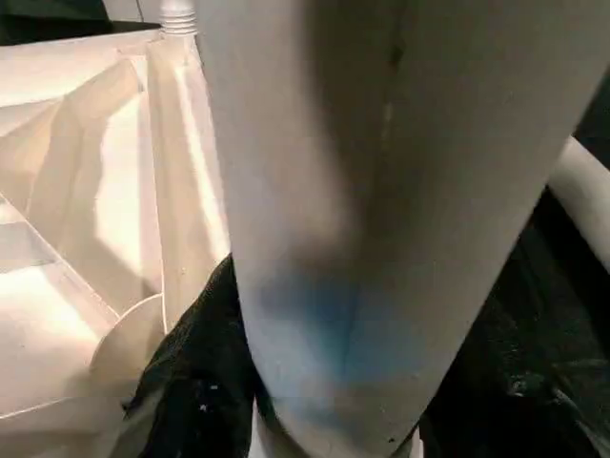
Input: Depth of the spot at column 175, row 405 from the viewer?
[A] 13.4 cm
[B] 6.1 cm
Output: [B]
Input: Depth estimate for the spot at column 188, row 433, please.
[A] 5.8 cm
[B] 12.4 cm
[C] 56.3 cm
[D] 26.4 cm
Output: [A]
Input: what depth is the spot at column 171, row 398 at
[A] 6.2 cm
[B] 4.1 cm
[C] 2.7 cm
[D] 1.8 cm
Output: [A]
